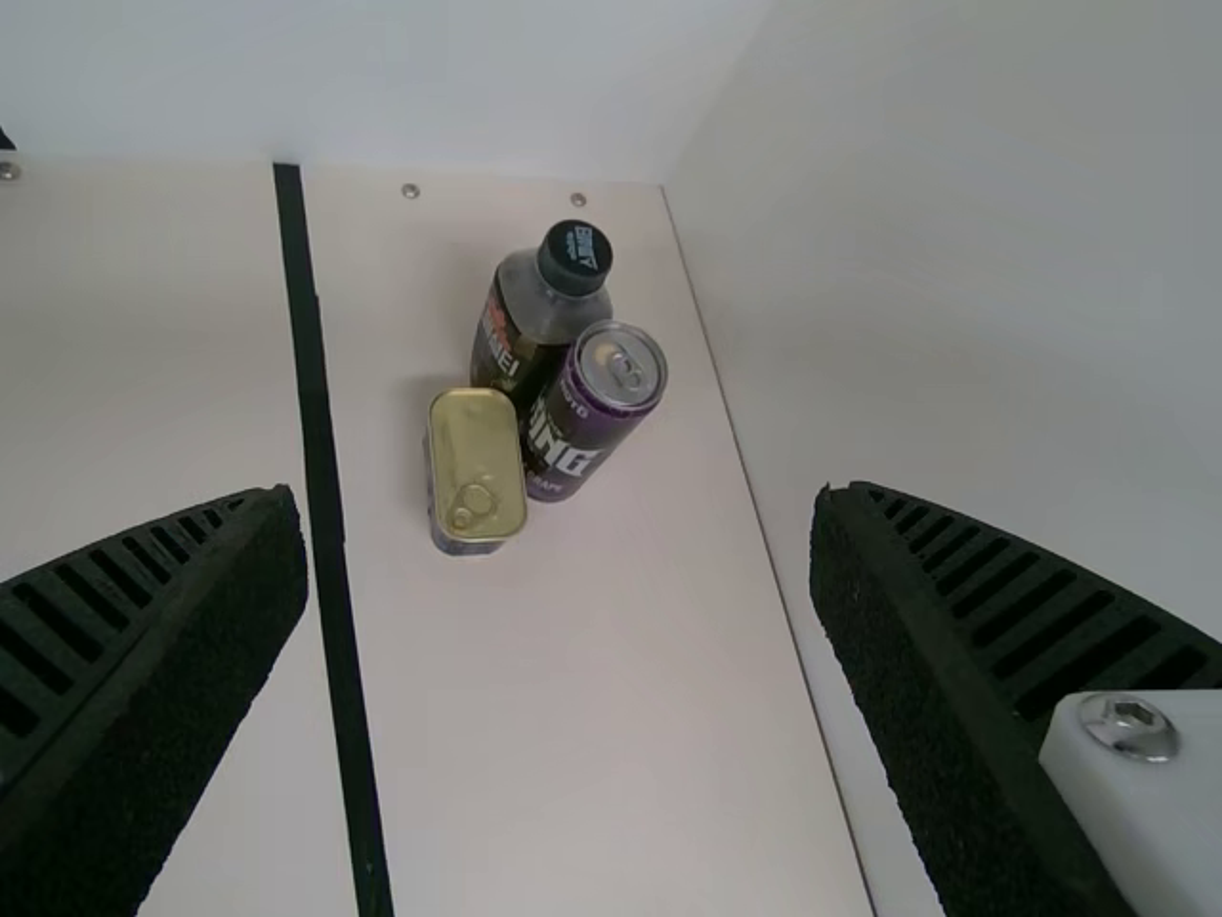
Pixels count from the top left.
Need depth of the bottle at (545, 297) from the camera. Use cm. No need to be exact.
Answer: 42
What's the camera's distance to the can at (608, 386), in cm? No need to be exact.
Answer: 40
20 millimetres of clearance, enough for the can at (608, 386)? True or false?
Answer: false
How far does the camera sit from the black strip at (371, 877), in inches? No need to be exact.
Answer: 16
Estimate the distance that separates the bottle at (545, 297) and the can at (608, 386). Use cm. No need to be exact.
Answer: 7
